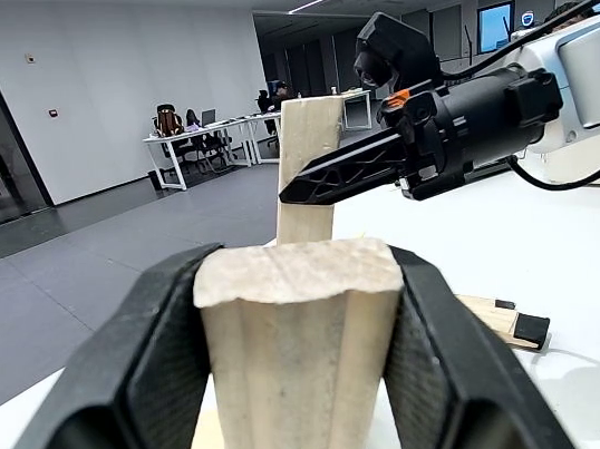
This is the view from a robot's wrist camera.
- What distance separates the point at (302, 153) from the camera?
1. 21.5 in 2. 8.4 in 3. 13.4 in
- 2
- how much further is the point at (322, 163) than the point at (264, 429) from the cam
1. 24.3 in 2. 5.2 in 3. 11.3 in
- 2
- Say whether the point at (478, 90) sits closer to the lens than the point at (327, 401) does.
1. Yes 2. No
- 2
